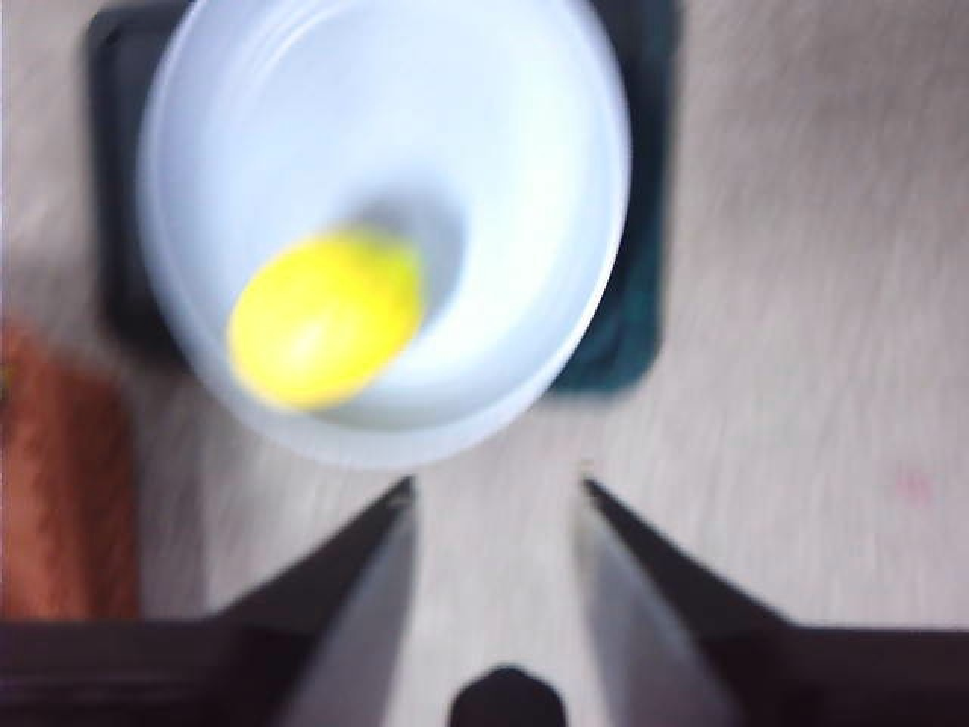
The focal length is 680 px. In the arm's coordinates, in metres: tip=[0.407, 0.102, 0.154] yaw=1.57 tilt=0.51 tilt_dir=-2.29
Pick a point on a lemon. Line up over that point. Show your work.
Lemon: pixel (330, 309)
Going straight down, the gripper lands at: (641, 428)
Error right in the picture ~ -0.090 m
Error up in the picture ~ 0.041 m
Picture right, in the arm's axes = (cos(yaw), sin(yaw)) = (cos(1.57), sin(1.57)) = (0.001, 1.000)
Picture up, in the arm's axes = (-sin(yaw), cos(yaw)) = (-1.000, 0.001)
Move = error right * picture right + error up * picture up = -0.090 * (0.001, 1.000) + 0.041 * (-1.000, 0.001) = (-0.041, -0.090) m
Goal = tip + move = (0.407, 0.102) + (-0.041, -0.090) = (0.366, 0.012) m
Length of the move = sqrt((-0.041)**2 + (-0.090)**2) = 0.099 m
Already lined up (within 0.02 m)? 0.099 >= 0.02, so no
